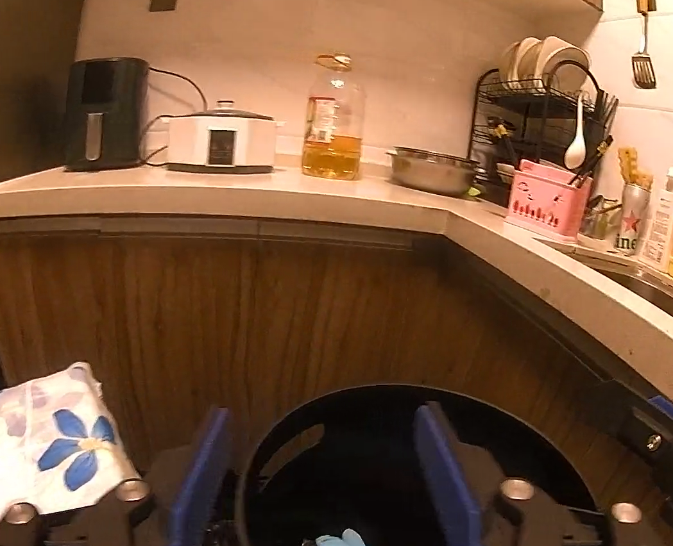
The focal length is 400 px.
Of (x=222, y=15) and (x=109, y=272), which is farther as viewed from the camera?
(x=222, y=15)

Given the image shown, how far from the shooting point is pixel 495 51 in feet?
3.816

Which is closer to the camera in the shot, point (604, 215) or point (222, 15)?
point (604, 215)

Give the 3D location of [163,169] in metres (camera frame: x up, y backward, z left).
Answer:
(0.260, -0.876, 0.414)

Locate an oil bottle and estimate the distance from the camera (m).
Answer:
[333,120], 0.952 m

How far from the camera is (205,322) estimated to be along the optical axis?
2.347 ft

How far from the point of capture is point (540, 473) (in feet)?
0.779

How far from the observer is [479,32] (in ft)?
3.713

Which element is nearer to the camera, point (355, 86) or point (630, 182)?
point (630, 182)

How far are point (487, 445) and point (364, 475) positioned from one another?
10.7 cm

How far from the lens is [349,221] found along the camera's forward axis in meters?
0.692

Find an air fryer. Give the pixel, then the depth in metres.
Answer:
(104, 113), 0.795 metres

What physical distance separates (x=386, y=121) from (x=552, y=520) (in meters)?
1.258

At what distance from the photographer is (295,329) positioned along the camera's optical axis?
2.487 ft

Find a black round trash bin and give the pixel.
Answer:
[261,514]

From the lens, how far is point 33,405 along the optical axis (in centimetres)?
29.4

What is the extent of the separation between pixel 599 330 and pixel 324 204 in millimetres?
475

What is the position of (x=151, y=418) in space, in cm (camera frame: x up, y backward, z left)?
(-31.4, -76.3, 41.0)

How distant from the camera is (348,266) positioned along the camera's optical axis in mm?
737

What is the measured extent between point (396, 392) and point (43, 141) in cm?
111.7
